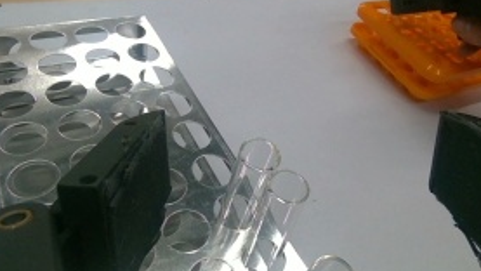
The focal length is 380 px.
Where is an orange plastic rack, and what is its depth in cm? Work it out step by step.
Pixel: (412, 44)
Edge pixels: (374, 0), (466, 88)
Apparent size = sqrt((466 - 374)**2 + (88 - 0)**2) = 127 px
True size ~ 13.3 cm
Distance from the camera = focal length * true size / apparent size = 380 * 13.3 / 127 = 39.8 cm
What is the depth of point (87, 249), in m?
0.069
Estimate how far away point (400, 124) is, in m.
0.351
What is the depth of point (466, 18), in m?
0.320
